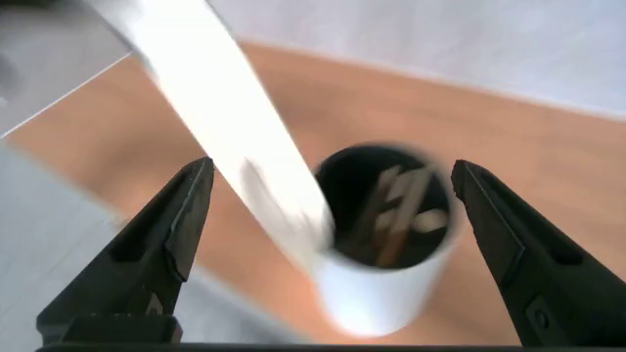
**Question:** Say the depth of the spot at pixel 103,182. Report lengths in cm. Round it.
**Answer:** Depth: 70 cm.

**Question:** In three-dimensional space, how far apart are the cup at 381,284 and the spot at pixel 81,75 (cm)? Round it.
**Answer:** They're about 99 cm apart.

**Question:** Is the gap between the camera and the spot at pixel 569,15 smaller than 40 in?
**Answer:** Yes.

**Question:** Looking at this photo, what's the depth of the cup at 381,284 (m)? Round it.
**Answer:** Around 0.28 m.

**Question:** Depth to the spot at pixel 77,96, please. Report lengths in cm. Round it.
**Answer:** 88 cm.

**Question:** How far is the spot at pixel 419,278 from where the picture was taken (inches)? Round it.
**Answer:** Its depth is about 11 in.

